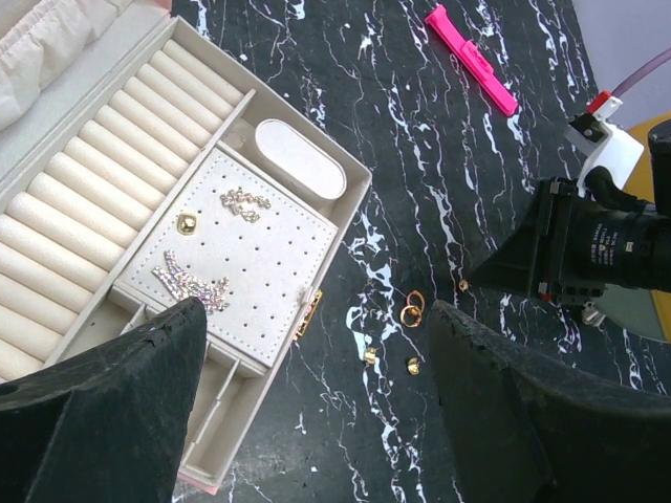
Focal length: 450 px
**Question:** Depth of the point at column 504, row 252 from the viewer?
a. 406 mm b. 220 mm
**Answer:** a.

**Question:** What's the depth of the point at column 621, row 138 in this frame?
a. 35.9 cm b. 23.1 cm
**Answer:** a.

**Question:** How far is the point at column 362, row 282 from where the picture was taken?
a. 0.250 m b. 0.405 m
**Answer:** b.

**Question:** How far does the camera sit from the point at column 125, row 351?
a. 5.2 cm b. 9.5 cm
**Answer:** b.

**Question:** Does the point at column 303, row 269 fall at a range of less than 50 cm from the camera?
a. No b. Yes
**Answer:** b.

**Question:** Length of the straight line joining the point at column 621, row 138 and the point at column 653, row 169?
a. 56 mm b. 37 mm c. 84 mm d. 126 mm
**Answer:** c.

